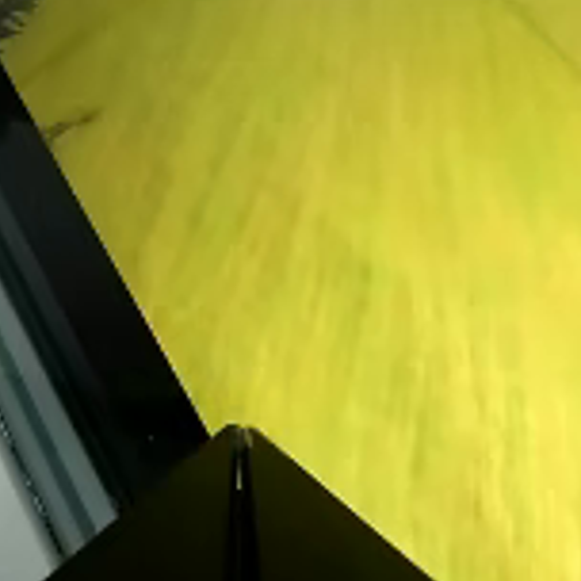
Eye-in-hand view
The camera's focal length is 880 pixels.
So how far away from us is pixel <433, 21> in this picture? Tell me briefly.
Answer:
I'd say 20.5 inches.
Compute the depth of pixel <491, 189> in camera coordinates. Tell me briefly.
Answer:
Roughly 18.8 inches from the viewpoint.
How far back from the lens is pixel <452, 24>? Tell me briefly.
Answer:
The depth is 20.3 inches.
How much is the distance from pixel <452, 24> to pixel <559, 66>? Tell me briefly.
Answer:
Looks like 2.6 inches.
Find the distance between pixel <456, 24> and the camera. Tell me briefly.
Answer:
Depth: 20.3 inches.
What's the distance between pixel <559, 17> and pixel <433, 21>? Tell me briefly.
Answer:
2.7 inches
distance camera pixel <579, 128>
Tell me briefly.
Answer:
The camera is 18.8 inches from pixel <579, 128>.
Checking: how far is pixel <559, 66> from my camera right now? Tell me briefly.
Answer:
Maybe 19.4 inches.
